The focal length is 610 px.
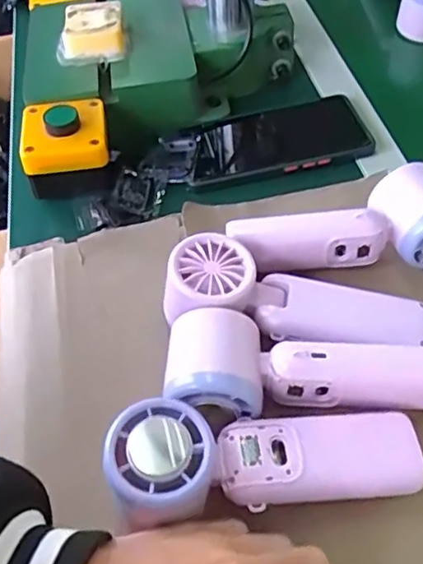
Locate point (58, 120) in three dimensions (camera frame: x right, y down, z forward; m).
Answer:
(-0.122, -0.129, 0.472)

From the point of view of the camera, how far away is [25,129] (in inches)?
18.86

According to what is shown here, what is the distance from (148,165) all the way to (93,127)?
0.059m

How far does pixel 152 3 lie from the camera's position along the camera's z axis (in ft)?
1.833

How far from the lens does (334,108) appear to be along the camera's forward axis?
74.2 centimetres

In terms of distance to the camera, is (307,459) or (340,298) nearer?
(307,459)

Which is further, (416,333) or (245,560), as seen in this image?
(416,333)

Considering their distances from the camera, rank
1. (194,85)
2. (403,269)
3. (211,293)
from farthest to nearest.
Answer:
(194,85)
(403,269)
(211,293)

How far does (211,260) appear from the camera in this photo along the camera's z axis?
378 mm

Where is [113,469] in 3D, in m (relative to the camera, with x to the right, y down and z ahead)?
(-0.048, 0.091, 0.308)

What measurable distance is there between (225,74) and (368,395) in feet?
1.041

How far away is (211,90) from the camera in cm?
54.3

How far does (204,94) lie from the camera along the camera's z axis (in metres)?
0.545

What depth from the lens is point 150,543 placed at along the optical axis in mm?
291

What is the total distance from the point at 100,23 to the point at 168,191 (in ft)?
0.549

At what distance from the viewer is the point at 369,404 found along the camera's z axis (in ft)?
1.174

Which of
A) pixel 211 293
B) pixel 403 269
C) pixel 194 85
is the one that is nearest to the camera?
pixel 211 293

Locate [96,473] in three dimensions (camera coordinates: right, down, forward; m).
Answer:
(-0.074, 0.122, 0.402)

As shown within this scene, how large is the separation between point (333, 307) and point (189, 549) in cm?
16.7

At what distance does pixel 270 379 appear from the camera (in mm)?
358

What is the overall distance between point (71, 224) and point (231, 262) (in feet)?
0.617

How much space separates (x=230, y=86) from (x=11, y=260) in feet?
0.824
